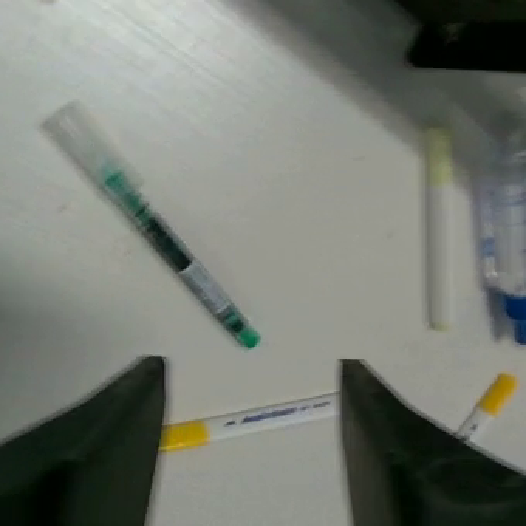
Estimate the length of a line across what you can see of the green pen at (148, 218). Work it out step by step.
True size: about 14.1 cm
Endpoints: (57, 112), (256, 343)
Apparent size = sqrt((256 - 57)^2 + (343 - 112)^2) = 305 px
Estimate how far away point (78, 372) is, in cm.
27.5
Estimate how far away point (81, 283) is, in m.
0.26
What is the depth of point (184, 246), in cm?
27.6
